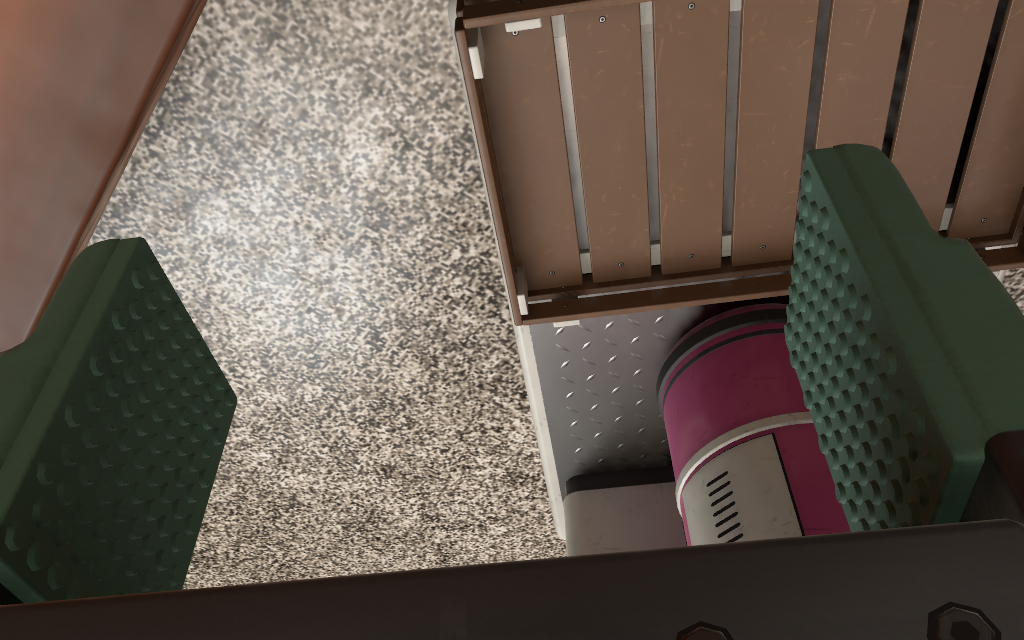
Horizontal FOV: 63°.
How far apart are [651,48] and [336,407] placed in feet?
2.96

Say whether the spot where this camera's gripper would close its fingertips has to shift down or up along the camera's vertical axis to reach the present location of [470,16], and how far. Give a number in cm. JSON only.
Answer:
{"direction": "up", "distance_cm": 22.4}

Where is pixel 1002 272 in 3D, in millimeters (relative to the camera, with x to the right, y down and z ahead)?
(525, -51, 891)

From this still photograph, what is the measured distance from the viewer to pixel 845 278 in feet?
0.34

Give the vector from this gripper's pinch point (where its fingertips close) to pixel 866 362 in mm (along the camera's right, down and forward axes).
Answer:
(45, 10, -35)

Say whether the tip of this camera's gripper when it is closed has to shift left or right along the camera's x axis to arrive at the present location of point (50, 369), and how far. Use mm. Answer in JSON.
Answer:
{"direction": "left", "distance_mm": 53}

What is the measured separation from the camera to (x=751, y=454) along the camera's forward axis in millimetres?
770

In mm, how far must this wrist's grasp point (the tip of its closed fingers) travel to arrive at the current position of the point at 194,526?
57

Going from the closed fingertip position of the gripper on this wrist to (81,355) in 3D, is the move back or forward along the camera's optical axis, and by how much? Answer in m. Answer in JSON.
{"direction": "back", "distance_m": 0.026}

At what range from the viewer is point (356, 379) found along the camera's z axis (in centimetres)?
136.5

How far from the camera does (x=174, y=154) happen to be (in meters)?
1.06

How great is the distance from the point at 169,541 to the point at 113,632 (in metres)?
0.06

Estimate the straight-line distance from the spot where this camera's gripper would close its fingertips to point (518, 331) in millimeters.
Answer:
814

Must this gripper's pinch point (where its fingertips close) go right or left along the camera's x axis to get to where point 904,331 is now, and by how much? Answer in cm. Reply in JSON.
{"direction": "right", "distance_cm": 4.6}

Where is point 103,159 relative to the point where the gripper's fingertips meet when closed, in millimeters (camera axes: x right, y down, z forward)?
(-86, -31, 52)

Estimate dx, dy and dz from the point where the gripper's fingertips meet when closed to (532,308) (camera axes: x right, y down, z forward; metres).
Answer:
(0.025, -0.007, 0.726)

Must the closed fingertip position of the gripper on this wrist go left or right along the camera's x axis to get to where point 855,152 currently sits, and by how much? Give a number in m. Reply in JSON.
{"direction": "right", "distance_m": 0.050}

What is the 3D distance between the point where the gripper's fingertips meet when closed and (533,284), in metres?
0.74

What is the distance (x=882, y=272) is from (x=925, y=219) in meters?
0.01

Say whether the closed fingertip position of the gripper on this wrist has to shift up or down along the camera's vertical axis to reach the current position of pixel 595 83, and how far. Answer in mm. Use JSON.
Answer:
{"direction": "up", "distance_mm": 198}
